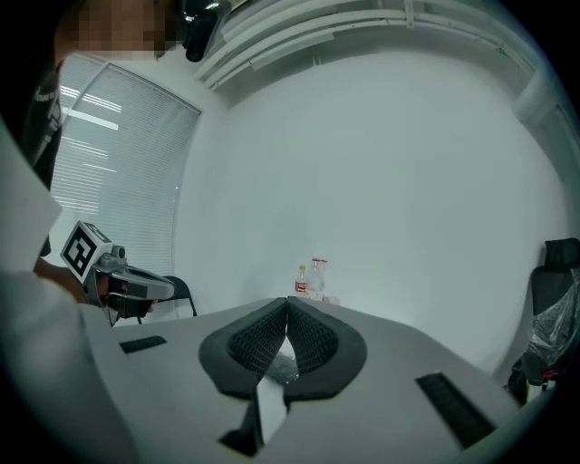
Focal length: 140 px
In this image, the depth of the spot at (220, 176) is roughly 109.9 centimetres.
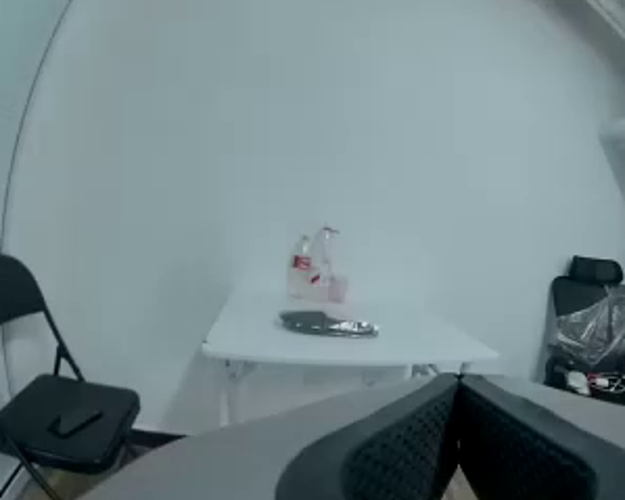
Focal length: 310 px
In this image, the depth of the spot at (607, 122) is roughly 143.1 centimetres.
